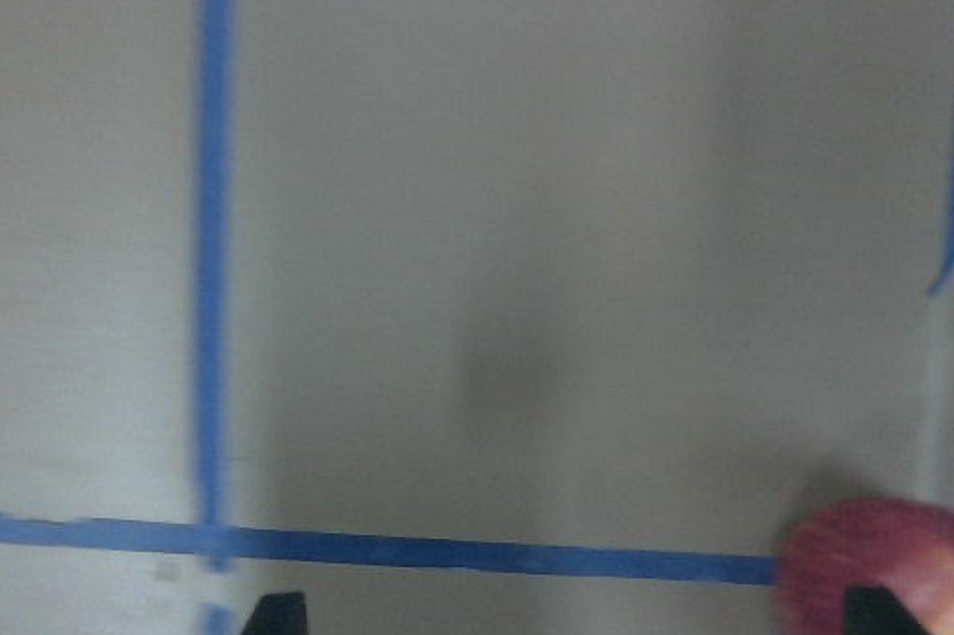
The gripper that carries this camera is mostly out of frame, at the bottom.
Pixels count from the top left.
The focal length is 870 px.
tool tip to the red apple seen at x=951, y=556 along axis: 134 millimetres
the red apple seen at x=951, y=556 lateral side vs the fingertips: Right
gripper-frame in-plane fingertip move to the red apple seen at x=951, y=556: Right 142 millimetres / down 47 millimetres
